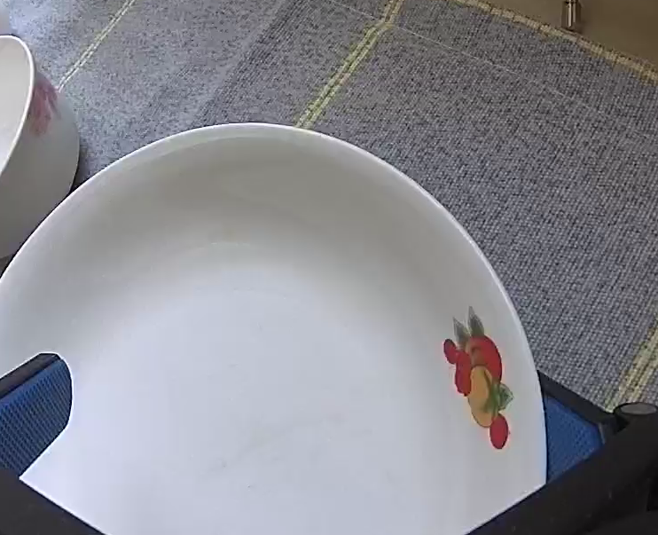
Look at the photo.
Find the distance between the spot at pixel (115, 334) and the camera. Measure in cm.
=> approx. 18.6 centimeters
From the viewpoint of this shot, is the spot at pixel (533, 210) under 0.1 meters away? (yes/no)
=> no
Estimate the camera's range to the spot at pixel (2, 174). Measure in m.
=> approx. 0.236 meters
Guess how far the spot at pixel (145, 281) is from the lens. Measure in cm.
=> approx. 18.4 centimeters
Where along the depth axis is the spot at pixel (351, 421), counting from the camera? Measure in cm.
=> approx. 15.5 centimeters
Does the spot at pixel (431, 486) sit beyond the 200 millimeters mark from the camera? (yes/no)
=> no
